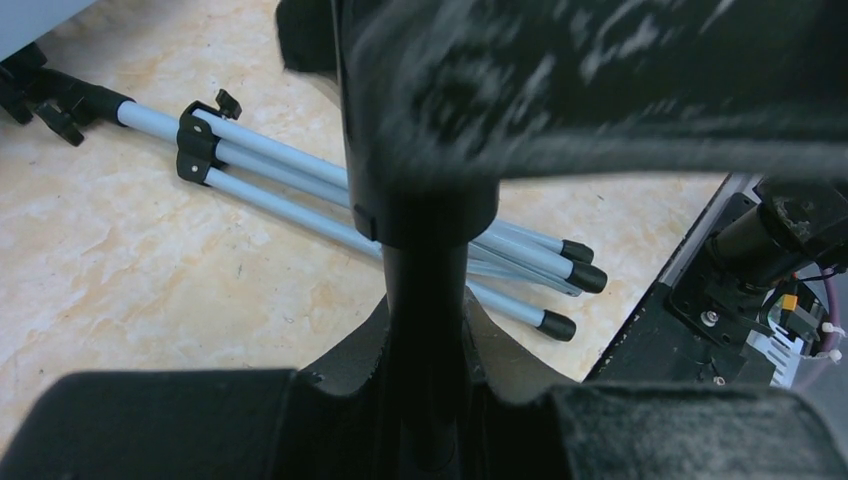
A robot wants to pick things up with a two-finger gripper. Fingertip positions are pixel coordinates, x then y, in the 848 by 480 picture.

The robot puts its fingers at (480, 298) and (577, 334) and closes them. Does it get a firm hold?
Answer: Yes

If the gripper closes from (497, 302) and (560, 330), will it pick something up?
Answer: No

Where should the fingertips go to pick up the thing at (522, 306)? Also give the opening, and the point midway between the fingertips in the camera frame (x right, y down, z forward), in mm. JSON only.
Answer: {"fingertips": [[523, 341], [532, 301]], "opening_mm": 35, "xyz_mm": [75, 62, 332]}

